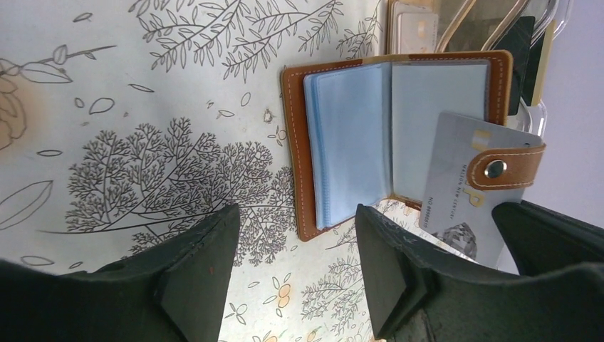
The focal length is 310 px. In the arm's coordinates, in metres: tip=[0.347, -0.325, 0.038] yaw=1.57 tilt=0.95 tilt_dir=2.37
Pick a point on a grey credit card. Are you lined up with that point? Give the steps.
Grey credit card: at (456, 219)
Going straight down, the gripper lands at: (265, 200)
Gap right in the image ~ 0.094 m
Gap up in the image ~ -0.018 m
Image right, in the arm's axes = (cos(yaw), sin(yaw)) = (cos(1.57), sin(1.57)) = (0.001, 1.000)
Image up, in the arm's axes = (-sin(yaw), cos(yaw)) = (-1.000, 0.001)
Move = gap right * image right + gap up * image up = 0.094 * (0.001, 1.000) + (-0.018) * (-1.000, 0.001) = (0.018, 0.094) m
Goal = tip + move = (0.347, -0.325) + (0.018, 0.094) = (0.365, -0.231) m
Distance to move = sqrt(0.018**2 + 0.094**2) = 0.096 m
Lined up (within 0.02 m)? 0.096 >= 0.02, so no
